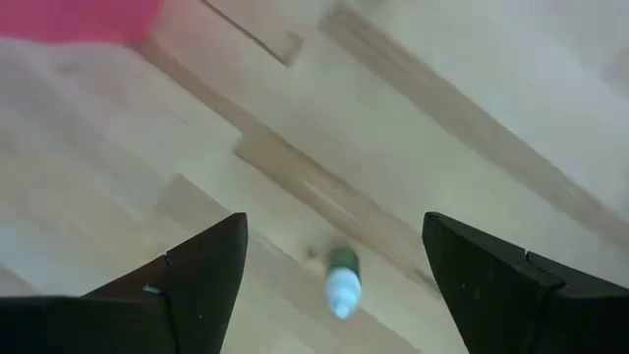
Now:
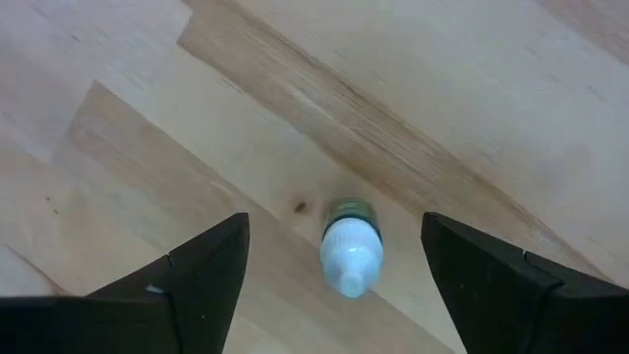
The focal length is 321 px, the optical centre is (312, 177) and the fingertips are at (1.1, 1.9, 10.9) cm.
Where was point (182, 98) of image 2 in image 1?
[235, 186]
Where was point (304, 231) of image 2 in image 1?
[313, 268]
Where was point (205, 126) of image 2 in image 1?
[250, 203]
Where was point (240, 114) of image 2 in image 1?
[273, 197]
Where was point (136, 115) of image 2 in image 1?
[203, 194]
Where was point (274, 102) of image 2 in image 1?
[296, 191]
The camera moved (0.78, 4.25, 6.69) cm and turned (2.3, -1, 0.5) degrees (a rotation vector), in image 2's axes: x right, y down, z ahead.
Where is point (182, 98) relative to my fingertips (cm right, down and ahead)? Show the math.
In image 1: (235, 186)
Lens distortion: small
Without the rotation = (235, 186) rotated by (-2.3, 1, -0.5) degrees = (241, 200)
Disparity in y = 200 - 98 = 102 px
Pixels from centre = 200 - 177 = 23 px
Depth = (focal length * move down - pixels from centre * move ahead) / disparity = (321 * 4.25 - 23 * 6.69) / 102 = (1364.25 - 153.87) / 102 = 1210.38 / 102 = 11.9 cm
Right of the camera = (x - centre x) * depth / focal length = (182 - 312) * 11.9 / 321 = -4.8 cm
Down from the camera = (y - centre y) * depth / focal length = (98 - 177) * 11.9 / 321 = -2.9 cm
From the fingertips = (right, down, depth) - fingertips = (-4.8, -2.9, 11.9) - (1.1, 1.9, 10.9) = (-5.9, -4.8, 1.0) cm
Between the fingers? no
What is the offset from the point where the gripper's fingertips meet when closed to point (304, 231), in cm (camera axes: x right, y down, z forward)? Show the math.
In image 1: (313, 268)
Lens distortion: small
Without the rotation = (313, 268) rotated by (-2.3, 1, -0.5) degrees = (320, 282)
Disparity in y = 282 - 231 = 51 px
Pixels from centre = 282 - 177 = 105 px
Depth = (focal length * move down - pixels from centre * move ahead) / disparity = (321 * 4.25 - 105 * 6.69) / 51 = (1364.25 - 702.45) / 51 = 661.8 / 51 = 13.0 cm
Right of the camera = (x - centre x) * depth / focal length = (304 - 312) * 13.0 / 321 = -0.3 cm
Down from the camera = (y - centre y) * depth / focal length = (231 - 177) * 13.0 / 321 = 2.2 cm
From the fingertips = (right, down, depth) - fingertips = (-0.3, 2.2, 13.0) - (1.1, 1.9, 10.9) = (-1.4, 0.3, 2.1) cm
Between the fingers? no
